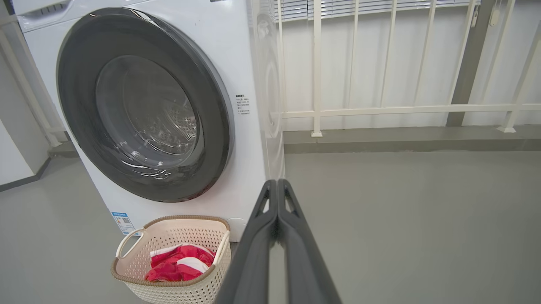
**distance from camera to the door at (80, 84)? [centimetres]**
approximately 48.1 centimetres

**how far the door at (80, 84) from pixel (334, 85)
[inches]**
approximately 45.0 inches

